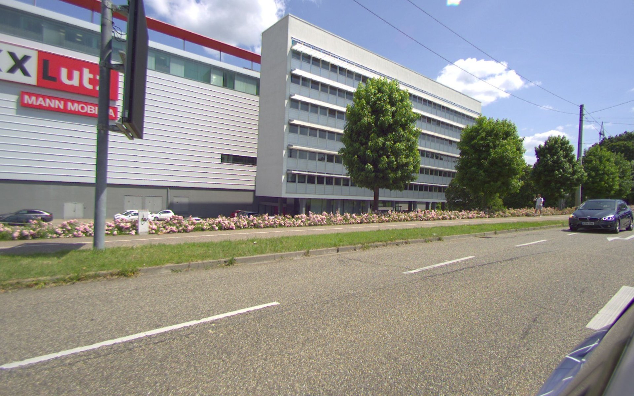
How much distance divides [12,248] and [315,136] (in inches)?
1692

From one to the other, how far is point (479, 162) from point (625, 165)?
36.6 metres

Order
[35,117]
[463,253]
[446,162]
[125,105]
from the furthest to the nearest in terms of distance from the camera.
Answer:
[446,162], [35,117], [463,253], [125,105]

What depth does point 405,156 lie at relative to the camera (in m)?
19.3

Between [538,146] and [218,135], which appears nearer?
[538,146]

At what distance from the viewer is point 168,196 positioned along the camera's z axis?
2059 inches

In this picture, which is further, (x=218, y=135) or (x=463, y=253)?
(x=218, y=135)

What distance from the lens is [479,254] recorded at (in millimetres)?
8490

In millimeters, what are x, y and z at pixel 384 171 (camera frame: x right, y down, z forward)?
(3934, -1216, 18079)

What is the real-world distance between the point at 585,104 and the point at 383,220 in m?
33.5

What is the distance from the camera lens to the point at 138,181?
4953 cm

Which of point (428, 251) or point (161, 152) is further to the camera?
point (161, 152)

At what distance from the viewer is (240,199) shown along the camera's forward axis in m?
60.3

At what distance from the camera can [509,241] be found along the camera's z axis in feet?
37.5

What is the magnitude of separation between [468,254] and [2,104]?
176 ft

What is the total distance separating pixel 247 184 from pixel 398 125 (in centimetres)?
4584

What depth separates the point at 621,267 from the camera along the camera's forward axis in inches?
279

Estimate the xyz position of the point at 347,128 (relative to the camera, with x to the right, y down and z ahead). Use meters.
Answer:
(2.12, -3.80, 19.80)

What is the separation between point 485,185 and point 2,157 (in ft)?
176

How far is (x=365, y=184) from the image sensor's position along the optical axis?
19.3 metres

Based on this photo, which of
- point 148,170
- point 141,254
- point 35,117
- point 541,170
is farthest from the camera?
point 148,170

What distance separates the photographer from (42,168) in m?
42.5

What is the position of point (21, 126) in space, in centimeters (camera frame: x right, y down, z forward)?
(-3655, -818, 4114)
